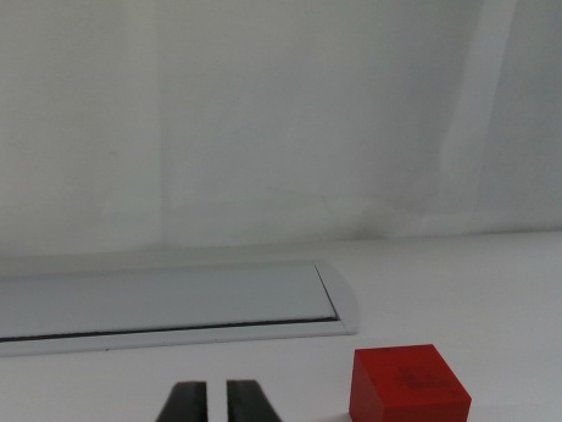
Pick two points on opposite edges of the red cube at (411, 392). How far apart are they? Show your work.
Physical size ≈ 6.7 cm
Opposite edges: (351, 392), (466, 392)
Size in the image = 466 - 351 = 115 px
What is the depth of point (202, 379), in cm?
38.8
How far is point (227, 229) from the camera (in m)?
0.565
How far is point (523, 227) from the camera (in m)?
0.599
